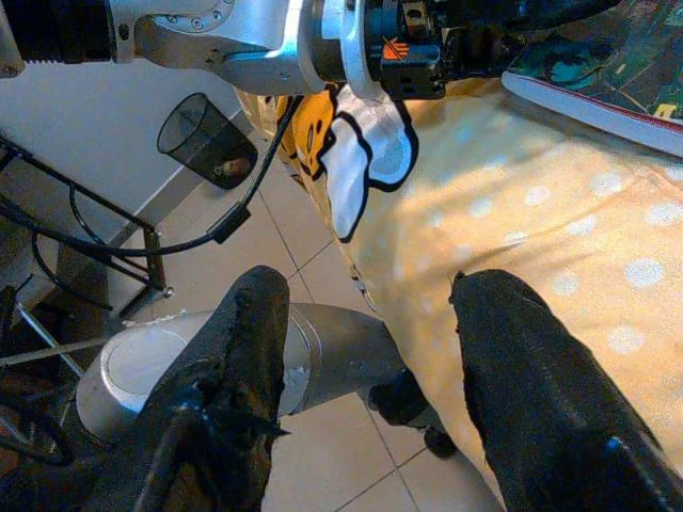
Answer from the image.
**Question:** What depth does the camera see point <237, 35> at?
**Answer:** 21.5 cm.

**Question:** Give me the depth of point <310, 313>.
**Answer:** 38.7 cm.

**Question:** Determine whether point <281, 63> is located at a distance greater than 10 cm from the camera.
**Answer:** Yes.

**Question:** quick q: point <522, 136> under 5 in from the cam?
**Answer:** No.

